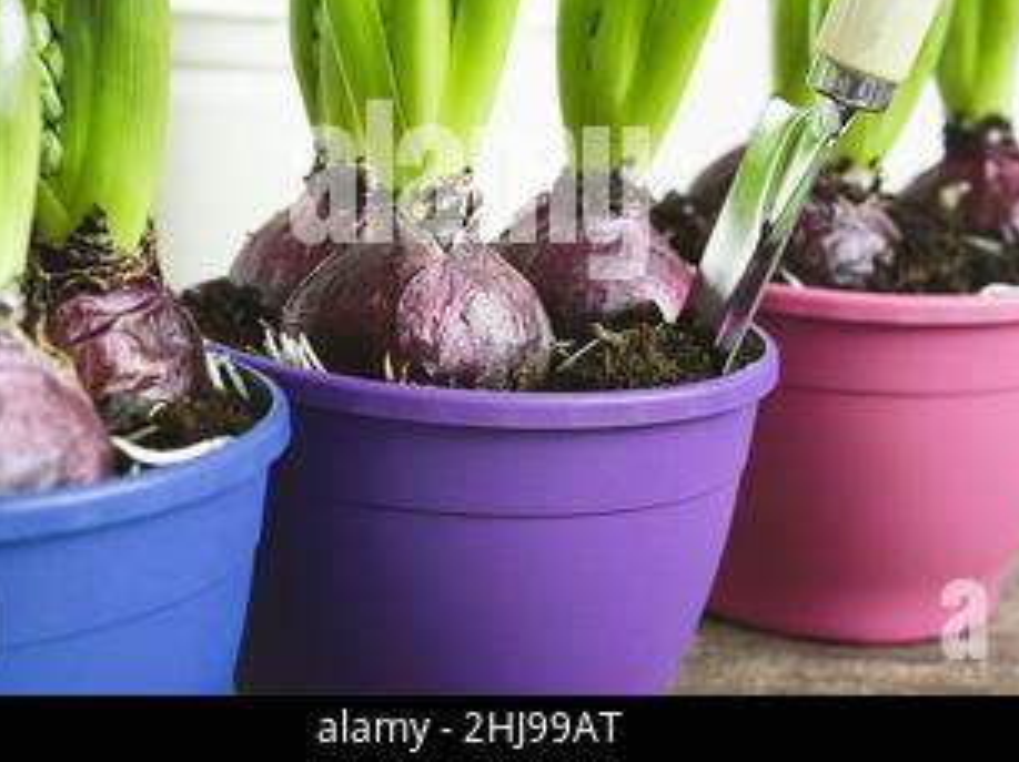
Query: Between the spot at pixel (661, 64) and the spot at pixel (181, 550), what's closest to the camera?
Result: The spot at pixel (181, 550)
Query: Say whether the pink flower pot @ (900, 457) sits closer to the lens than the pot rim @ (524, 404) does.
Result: Nope
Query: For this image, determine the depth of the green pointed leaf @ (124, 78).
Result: 68.5 cm
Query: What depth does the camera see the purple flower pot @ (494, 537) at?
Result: 72.8 cm
